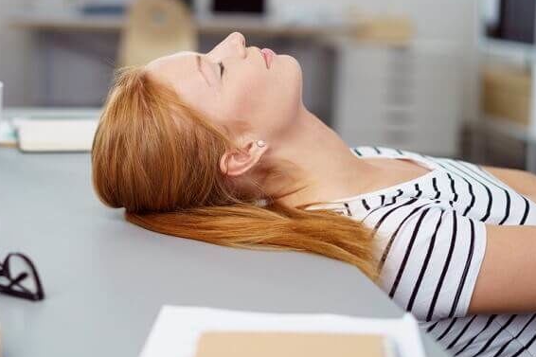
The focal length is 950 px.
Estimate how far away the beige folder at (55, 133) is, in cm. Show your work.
Edge pixels: (16, 135), (94, 135)
Physical span ≈ 16.1 cm
Span in the image = 94 - 16 = 78 px
Distance = focal length × physical span / span in the image = 950 × 16.1 / 78 = 196.1 cm
